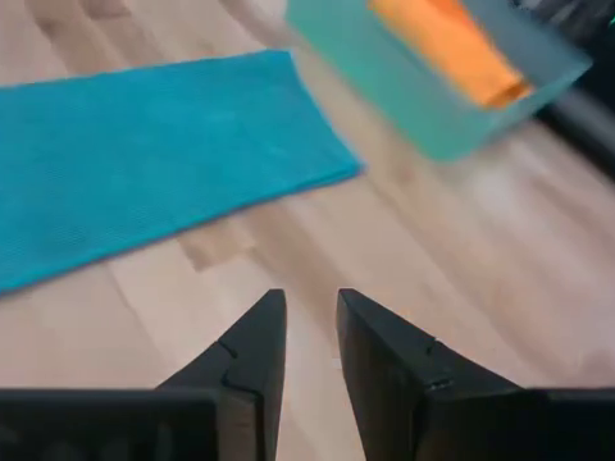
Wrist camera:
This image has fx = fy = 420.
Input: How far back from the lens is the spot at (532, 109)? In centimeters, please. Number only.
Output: 43.0
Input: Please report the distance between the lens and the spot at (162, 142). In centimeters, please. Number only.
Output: 29.0
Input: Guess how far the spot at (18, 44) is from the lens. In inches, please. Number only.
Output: 12.3
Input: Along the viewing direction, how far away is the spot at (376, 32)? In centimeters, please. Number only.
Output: 36.6
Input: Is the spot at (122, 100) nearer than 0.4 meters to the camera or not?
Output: Yes
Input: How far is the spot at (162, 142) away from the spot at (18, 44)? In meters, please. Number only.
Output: 0.156
